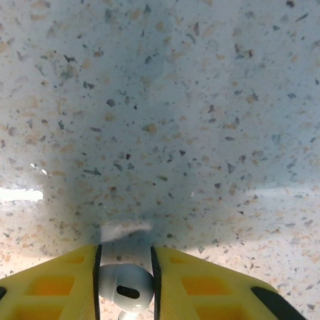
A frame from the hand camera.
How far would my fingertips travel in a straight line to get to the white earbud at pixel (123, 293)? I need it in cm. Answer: 1.2
